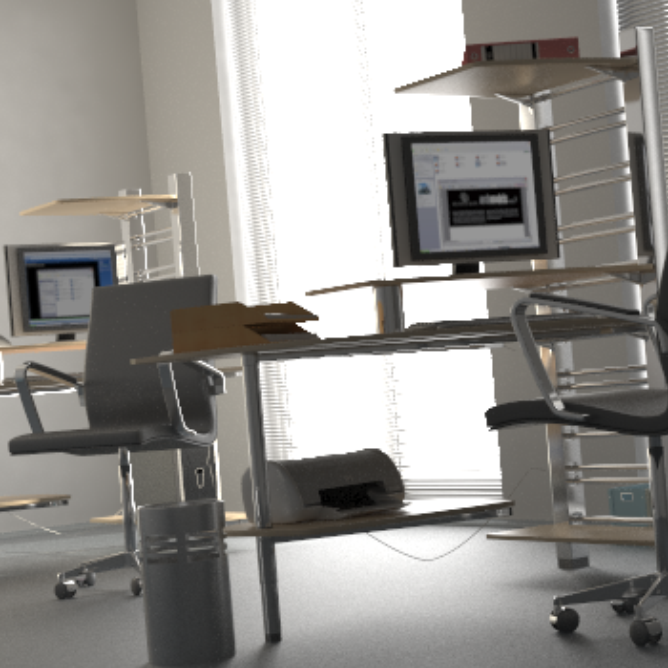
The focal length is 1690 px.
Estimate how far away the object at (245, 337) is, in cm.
436.5
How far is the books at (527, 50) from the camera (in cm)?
490.6
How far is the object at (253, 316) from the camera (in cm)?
436.5
